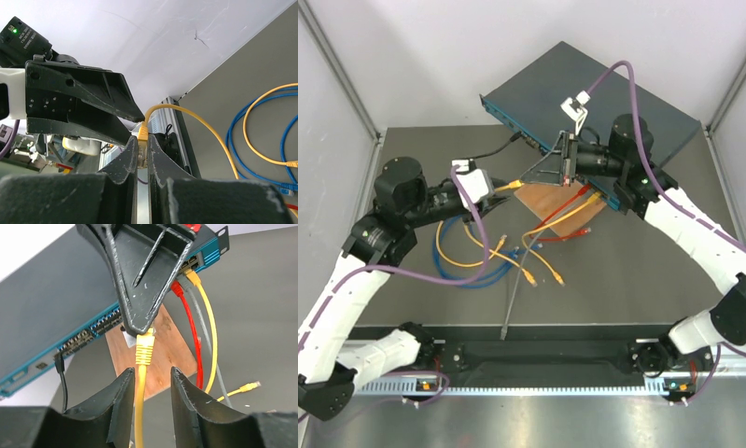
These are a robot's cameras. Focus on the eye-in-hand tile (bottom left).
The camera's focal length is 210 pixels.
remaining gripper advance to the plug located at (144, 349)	16 mm
